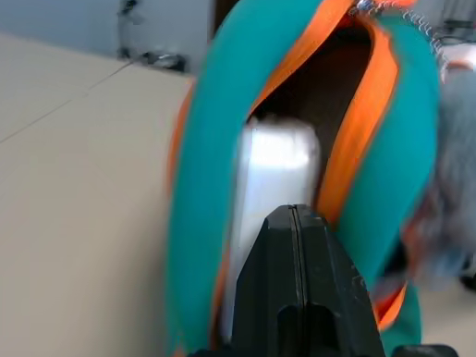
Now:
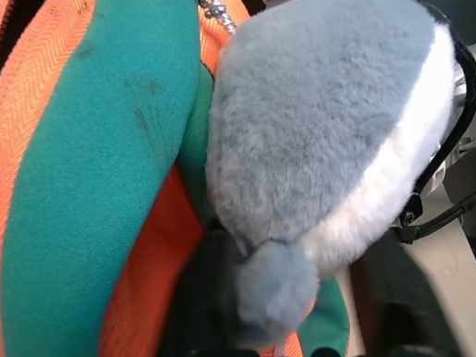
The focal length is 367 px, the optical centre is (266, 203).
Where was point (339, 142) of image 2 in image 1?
out of view
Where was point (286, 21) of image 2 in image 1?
out of view
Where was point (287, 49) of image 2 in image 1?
out of view
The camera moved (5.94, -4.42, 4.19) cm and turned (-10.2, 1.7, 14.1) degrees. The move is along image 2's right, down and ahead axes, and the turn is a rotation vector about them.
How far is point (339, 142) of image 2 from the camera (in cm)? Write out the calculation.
Match in image 1: out of view, so can't triangulate
Depth ~ 8.1 cm
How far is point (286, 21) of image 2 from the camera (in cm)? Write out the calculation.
Match in image 1: out of view, so can't triangulate
Depth ~ 9.3 cm
